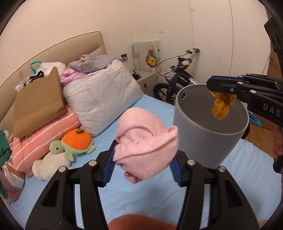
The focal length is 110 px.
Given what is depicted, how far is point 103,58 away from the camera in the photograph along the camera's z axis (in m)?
0.667

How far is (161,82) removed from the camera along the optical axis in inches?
52.57

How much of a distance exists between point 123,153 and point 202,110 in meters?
0.396

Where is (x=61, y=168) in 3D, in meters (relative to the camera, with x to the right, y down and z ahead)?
(-0.065, 0.043, 0.061)

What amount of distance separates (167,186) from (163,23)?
1377mm

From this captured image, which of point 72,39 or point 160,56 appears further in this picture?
point 160,56

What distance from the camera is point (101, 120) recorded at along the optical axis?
0.563 metres

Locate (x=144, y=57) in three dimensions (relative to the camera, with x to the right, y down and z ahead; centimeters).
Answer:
(3.1, -72.4, 124.8)

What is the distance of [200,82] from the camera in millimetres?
1000

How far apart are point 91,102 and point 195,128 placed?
1.645 feet

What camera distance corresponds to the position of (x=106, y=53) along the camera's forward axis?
979 mm

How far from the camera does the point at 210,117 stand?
15.05 inches

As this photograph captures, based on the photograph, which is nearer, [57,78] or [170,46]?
[57,78]

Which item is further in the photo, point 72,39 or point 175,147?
point 72,39

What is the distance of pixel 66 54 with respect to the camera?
66.6cm

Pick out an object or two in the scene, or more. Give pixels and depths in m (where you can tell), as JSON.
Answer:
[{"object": "orange-brown cloth", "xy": [141, 223]}, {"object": "blue bed sheet", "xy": [141, 198], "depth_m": 0.314}, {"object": "grey round bin", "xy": [210, 130]}, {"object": "rolled pink knitted cloth", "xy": [147, 144], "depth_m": 0.077}]

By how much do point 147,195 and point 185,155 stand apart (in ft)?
1.147

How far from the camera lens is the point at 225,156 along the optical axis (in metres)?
0.206
